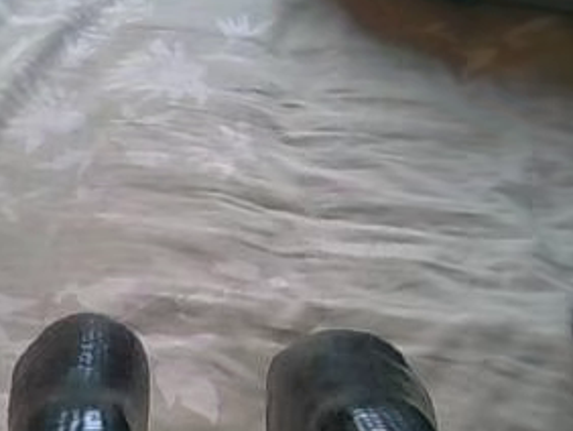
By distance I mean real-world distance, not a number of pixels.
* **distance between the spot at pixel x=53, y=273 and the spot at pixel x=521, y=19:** 0.504 m
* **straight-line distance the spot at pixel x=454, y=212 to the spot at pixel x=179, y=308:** 0.197 m
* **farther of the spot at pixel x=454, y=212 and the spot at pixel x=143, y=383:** the spot at pixel x=454, y=212
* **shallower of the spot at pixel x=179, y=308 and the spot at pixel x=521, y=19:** the spot at pixel x=179, y=308
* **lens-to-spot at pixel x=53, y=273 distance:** 0.439 m
